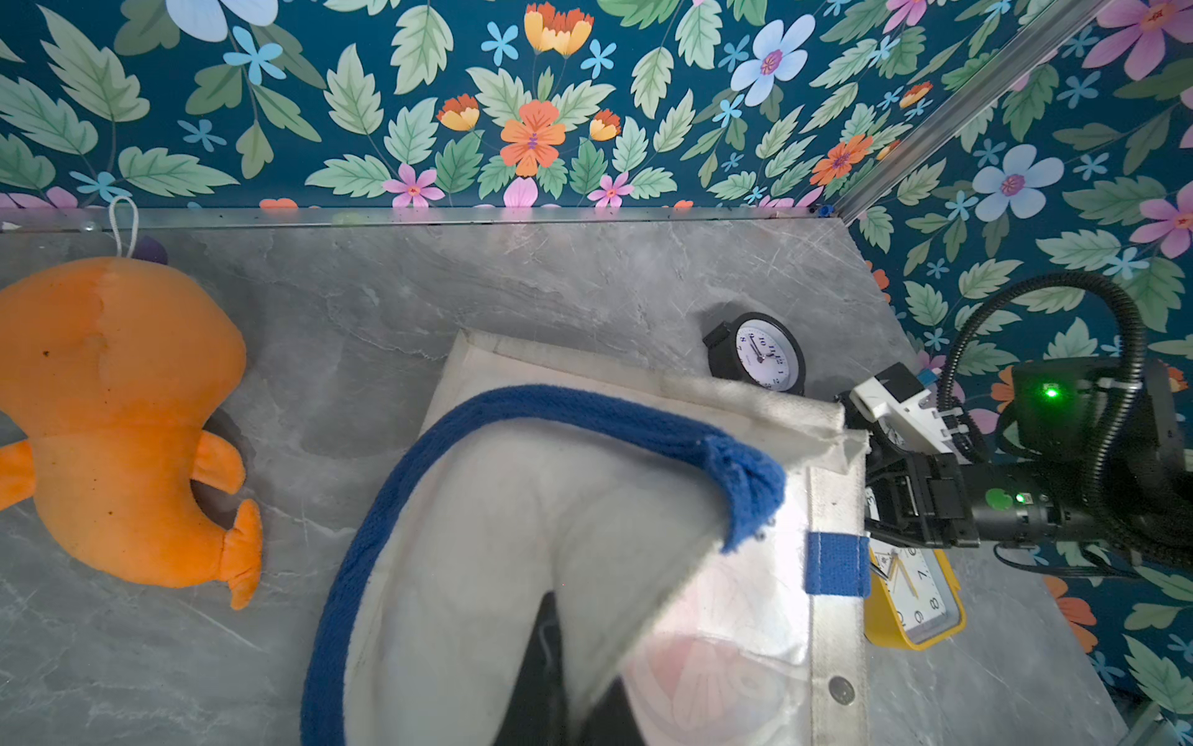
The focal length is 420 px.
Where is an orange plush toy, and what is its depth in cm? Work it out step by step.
Pixel: (123, 413)
Endpoints: (131, 258), (131, 582)
Size in pixels = 582 - 258 = 324 px
True size ≈ 19.0 cm
Depth = focal length · true size / size in pixels = 420 · 19.0 / 324 = 24.6 cm
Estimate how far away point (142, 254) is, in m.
0.300
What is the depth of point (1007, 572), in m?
0.522
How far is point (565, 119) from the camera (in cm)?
43.5
